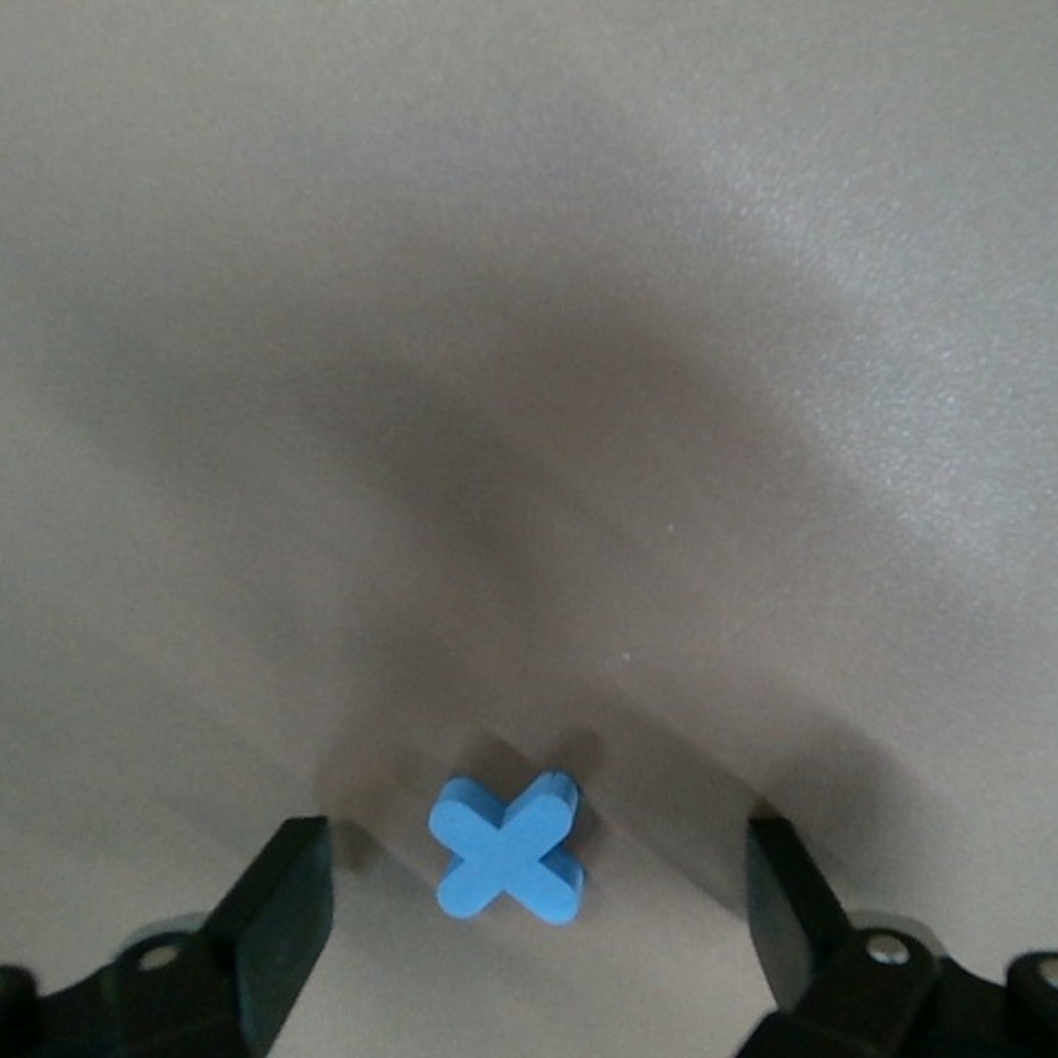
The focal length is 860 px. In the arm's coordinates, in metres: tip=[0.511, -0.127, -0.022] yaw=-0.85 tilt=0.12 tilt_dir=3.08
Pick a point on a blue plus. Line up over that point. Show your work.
Blue plus: pixel (508, 849)
Going straight down, the gripper lands at: (537, 842)
Gap right in the image ~ -0.001 m
Gap up in the image ~ 0.012 m
Image right, in the arm's axes = (cos(yaw), sin(yaw)) = (cos(-0.85), sin(-0.85)) = (0.660, -0.751)
Image up, in the arm's axes = (-sin(yaw), cos(yaw)) = (0.751, 0.660)
Move = gap right * image right + gap up * image up = -0.001 * (0.660, -0.751) + 0.012 * (0.751, 0.660) = (0.008, 0.009) m
Goal = tip + move = (0.511, -0.127) + (0.008, 0.009) = (0.519, -0.118) m
Distance to move = sqrt(0.008**2 + 0.009**2) = 0.012 m
Lined up before the move (within 0.02 m)? 0.012 < 0.02, so yes
